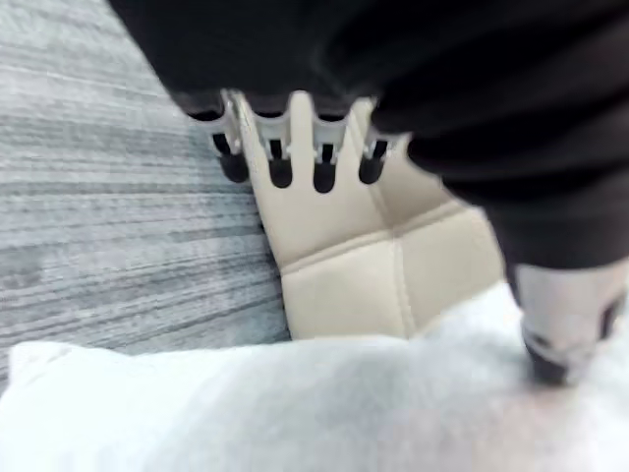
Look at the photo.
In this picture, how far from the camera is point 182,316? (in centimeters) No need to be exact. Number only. 29
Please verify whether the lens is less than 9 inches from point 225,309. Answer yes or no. No
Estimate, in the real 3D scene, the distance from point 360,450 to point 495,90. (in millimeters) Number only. 86
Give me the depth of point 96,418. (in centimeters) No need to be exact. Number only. 13
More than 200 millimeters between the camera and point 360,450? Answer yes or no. No
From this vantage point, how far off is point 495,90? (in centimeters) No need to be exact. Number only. 4
